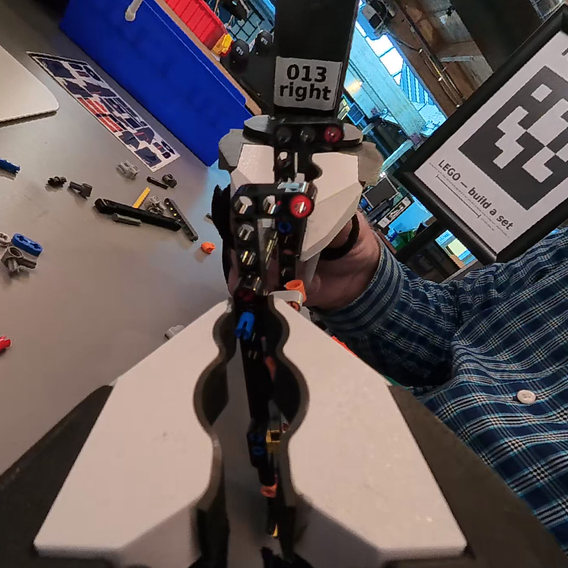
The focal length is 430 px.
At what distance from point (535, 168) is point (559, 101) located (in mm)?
96

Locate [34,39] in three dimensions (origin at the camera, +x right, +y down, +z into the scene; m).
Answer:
(-0.279, -0.261, 0.501)

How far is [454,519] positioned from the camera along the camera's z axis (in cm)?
6.4

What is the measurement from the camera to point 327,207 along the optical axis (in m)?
0.196

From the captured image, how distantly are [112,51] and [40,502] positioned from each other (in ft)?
2.266

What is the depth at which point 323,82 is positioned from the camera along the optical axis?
0.289 m

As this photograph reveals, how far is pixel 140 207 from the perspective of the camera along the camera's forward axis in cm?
39.7

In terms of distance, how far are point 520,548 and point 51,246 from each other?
0.873 feet

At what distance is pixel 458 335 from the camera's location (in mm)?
421

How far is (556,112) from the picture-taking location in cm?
70.8

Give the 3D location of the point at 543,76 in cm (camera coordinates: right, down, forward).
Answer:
(37.8, -29.3, 72.3)

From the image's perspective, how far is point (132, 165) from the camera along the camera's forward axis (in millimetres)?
435

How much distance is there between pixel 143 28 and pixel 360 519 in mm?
693

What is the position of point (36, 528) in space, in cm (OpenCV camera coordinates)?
(-3.8, 3.8, 5.8)

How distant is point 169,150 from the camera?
61.2 cm

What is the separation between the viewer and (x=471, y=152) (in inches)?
29.56
